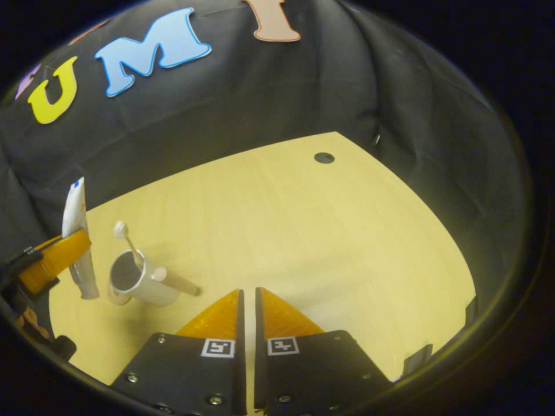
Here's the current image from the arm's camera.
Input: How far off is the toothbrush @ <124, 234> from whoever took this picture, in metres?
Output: The toothbrush @ <124, 234> sits about 0.147 metres away.
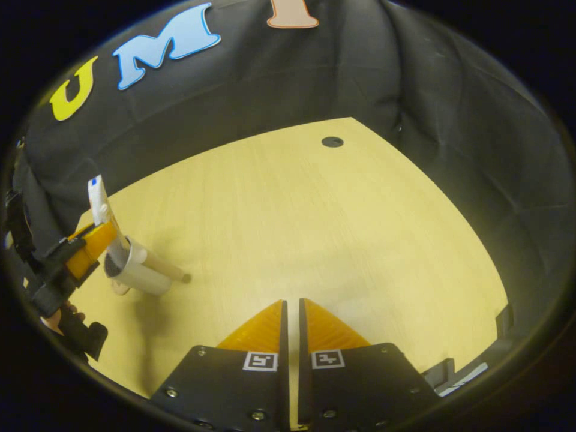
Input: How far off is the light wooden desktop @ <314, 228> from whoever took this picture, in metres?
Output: The light wooden desktop @ <314, 228> sits about 0.305 metres away.
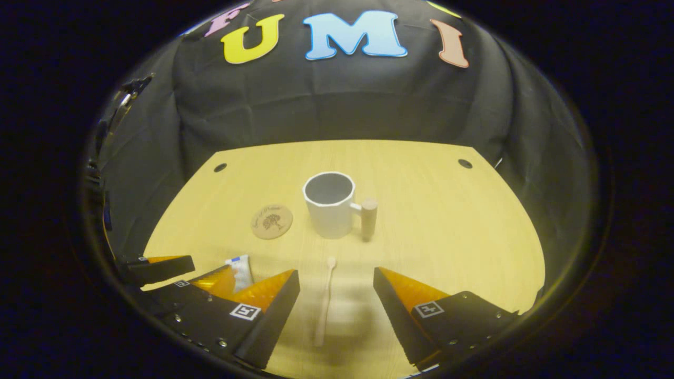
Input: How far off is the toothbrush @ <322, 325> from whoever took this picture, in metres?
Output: The toothbrush @ <322, 325> sits about 0.187 metres away.
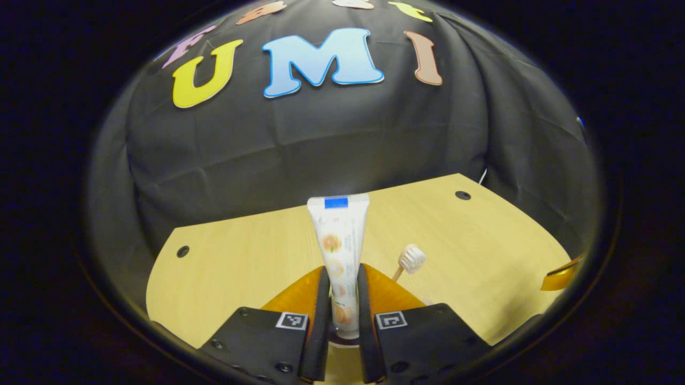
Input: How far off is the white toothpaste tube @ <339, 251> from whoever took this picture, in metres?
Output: The white toothpaste tube @ <339, 251> sits about 0.118 metres away.
